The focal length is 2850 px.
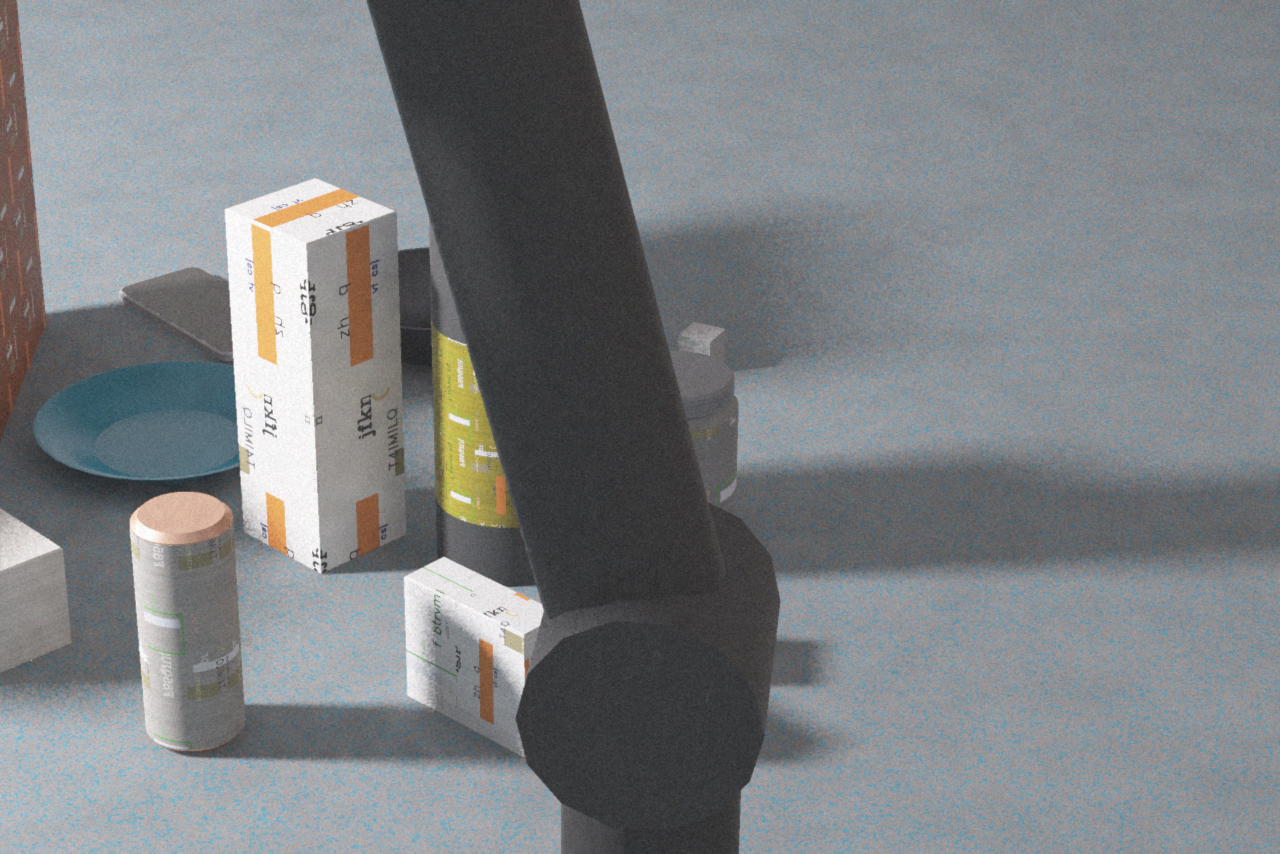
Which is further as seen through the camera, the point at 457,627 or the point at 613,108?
the point at 613,108

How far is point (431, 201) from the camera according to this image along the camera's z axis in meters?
1.142

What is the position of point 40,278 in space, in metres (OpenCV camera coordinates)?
(-0.415, -0.103, 1.974)

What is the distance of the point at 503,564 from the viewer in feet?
5.485

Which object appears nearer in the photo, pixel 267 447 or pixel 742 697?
pixel 742 697

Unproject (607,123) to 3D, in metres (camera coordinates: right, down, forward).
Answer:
(-0.013, -0.122, 1.146)

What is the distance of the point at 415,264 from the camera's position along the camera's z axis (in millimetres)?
2008

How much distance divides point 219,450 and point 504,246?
0.729 meters

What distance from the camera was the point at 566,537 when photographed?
3.904ft

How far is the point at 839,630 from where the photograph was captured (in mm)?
1639

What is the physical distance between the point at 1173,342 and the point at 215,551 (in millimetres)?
800

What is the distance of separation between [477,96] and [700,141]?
48.52 inches

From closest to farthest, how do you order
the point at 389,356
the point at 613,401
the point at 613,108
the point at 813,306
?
the point at 613,401, the point at 389,356, the point at 813,306, the point at 613,108

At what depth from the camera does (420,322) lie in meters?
1.996

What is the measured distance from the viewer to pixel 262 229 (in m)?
1.617

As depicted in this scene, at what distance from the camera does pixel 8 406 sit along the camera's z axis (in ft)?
6.109

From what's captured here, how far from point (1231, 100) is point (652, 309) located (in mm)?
1364

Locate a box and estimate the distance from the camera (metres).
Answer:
(469,648), 1.518 metres
